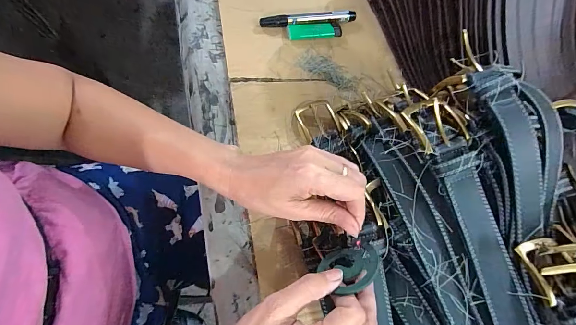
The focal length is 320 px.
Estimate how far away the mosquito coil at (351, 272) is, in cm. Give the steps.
Edges: (332, 293), (380, 259)
Actual size ≈ 4.9 cm
Size in the image = √((380 − 332)² + (293 − 259)²) = 59 px
Depth = focal length × actual size ÷ size in the image = 320 × 4.9 ÷ 59 = 26.6 cm
